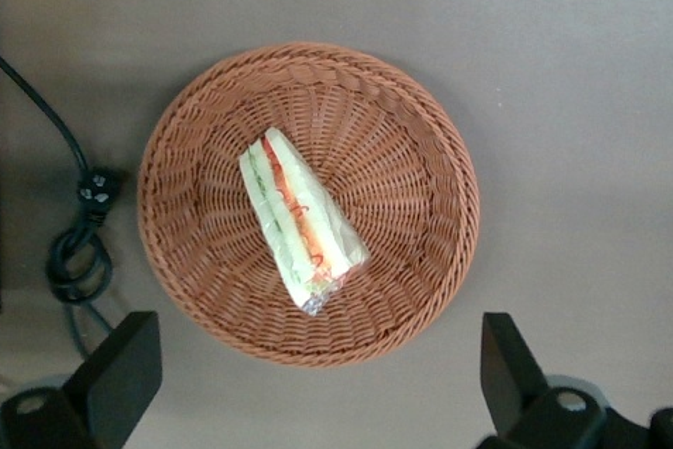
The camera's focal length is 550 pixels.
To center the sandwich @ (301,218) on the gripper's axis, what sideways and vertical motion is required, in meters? Left: 0.037 m and down: 0.048 m.
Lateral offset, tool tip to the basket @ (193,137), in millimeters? Left: 138 mm.
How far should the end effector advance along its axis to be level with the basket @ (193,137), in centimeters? 32.5 cm.
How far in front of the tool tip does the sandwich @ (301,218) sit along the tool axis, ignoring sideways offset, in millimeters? 258 mm.
